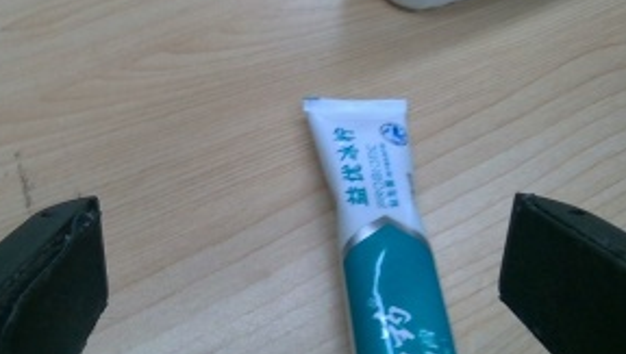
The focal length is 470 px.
1. Find the distance between point (348, 268) and the camera.
16.6 centimetres.
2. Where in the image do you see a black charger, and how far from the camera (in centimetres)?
Not in view.
